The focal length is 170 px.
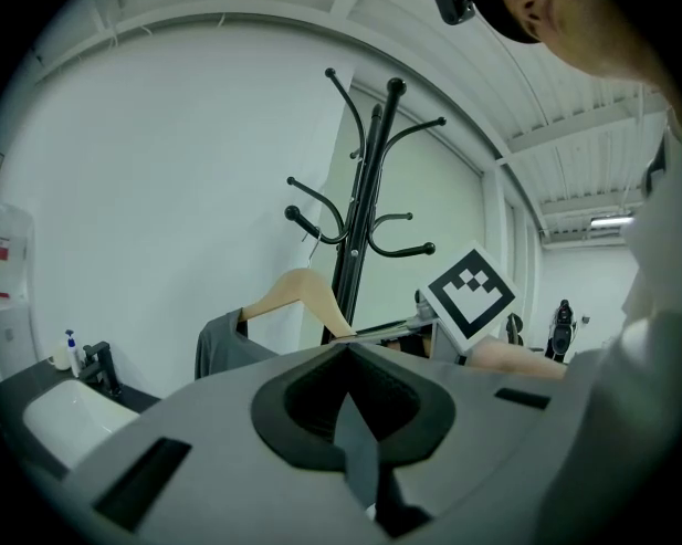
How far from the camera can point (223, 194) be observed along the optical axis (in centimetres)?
43.5

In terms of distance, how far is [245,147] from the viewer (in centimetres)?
44.3

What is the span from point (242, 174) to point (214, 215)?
159 mm

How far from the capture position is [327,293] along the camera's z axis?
8.36 inches

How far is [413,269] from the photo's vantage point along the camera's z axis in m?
0.92

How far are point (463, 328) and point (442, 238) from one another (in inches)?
44.26

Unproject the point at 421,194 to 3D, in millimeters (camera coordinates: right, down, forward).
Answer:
(515, -502, 938)

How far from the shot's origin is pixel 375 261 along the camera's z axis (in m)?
0.82

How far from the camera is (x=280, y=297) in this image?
24.3 cm

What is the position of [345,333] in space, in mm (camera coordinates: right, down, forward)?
(5, 74, 197)

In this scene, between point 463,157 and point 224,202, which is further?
point 463,157

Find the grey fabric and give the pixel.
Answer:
(356, 449)

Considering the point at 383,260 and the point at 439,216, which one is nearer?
the point at 383,260

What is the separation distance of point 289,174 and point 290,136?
162 mm

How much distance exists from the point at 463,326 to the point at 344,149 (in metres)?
0.94

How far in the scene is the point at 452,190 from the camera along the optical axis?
107.2 cm

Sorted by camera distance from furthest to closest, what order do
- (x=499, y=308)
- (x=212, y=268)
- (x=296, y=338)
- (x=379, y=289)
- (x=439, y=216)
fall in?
(x=439, y=216) > (x=379, y=289) > (x=296, y=338) > (x=212, y=268) > (x=499, y=308)

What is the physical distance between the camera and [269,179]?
0.48 metres
